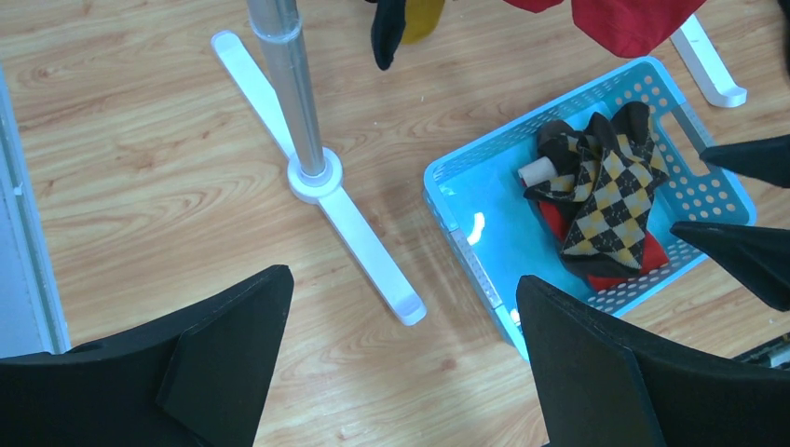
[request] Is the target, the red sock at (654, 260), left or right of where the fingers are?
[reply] Right
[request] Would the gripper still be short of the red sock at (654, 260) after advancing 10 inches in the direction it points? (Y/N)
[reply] N
